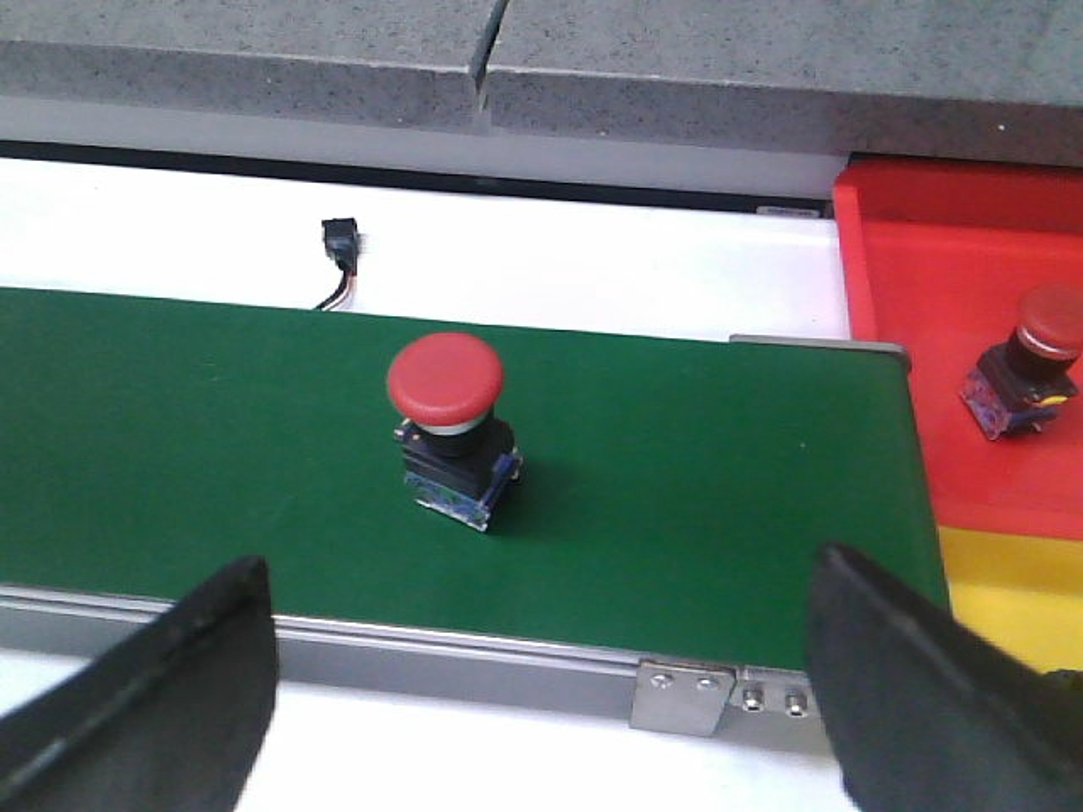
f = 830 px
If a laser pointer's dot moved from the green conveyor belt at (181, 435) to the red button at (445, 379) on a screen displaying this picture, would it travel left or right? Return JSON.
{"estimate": "right"}
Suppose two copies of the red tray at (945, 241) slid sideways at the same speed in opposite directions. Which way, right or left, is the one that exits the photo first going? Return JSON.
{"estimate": "right"}
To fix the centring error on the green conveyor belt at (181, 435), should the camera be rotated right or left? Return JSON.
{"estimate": "left"}
